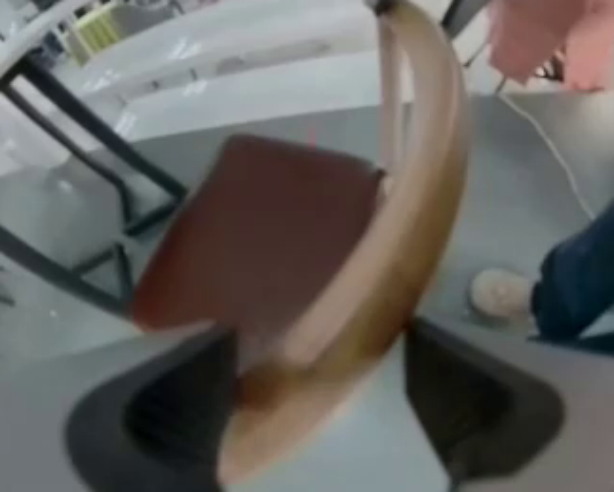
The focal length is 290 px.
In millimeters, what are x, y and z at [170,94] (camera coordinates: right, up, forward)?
(-966, 1008, 1668)

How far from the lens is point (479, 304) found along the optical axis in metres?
0.692

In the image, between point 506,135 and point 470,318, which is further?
point 506,135

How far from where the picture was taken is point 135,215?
3.509 ft

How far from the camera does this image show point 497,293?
67.4cm

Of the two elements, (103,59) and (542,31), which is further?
(103,59)

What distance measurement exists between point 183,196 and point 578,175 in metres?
1.378

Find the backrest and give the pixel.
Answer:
[411,190]

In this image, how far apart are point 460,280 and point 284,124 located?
90.5cm

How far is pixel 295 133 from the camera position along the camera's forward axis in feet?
3.599

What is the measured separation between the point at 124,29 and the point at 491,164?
7.946ft

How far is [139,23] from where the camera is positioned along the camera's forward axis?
1453 mm

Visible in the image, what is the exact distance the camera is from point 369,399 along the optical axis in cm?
67.7

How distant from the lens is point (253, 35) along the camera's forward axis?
822 mm

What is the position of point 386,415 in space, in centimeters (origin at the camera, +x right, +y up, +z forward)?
(18.5, -41.5, 65.4)

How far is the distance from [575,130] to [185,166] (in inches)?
63.43

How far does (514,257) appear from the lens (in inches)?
28.43

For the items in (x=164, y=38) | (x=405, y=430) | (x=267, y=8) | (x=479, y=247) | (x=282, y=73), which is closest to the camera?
(x=405, y=430)
